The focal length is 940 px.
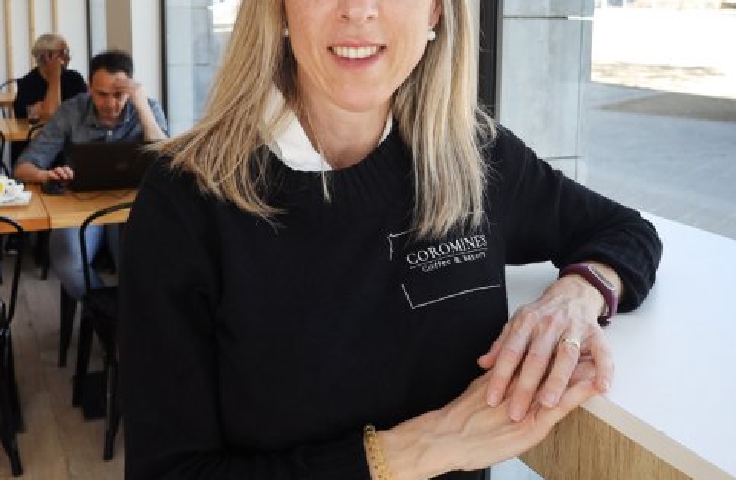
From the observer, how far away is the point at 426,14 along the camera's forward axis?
1218mm

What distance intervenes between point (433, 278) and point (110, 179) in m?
3.14

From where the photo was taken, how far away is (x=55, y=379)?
4.30 metres

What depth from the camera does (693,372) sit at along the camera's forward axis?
116 centimetres

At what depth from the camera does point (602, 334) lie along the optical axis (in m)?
1.21

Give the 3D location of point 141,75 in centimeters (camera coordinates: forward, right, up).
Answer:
(624, -151, 111)

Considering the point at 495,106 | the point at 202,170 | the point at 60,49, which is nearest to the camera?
the point at 202,170

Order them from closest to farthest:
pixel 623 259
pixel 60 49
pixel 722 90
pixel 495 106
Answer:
pixel 623 259, pixel 722 90, pixel 495 106, pixel 60 49

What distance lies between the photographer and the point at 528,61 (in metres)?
2.40

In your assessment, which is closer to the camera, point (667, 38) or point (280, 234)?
point (280, 234)

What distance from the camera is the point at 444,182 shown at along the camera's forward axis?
1190 millimetres

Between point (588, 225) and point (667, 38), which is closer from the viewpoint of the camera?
point (588, 225)

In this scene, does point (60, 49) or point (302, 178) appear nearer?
point (302, 178)

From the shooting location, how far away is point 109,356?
358 centimetres

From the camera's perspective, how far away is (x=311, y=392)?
107 centimetres

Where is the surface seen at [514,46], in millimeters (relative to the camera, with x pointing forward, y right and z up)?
(2367, 379, 499)

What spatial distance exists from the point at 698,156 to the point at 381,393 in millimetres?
1235

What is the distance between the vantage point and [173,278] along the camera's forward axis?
101 centimetres

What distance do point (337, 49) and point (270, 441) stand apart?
0.47m

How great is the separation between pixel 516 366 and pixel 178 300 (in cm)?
38

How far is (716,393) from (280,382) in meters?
0.51

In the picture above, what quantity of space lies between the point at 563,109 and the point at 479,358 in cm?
147

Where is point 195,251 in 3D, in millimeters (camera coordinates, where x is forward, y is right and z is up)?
(1021, -186, -11)
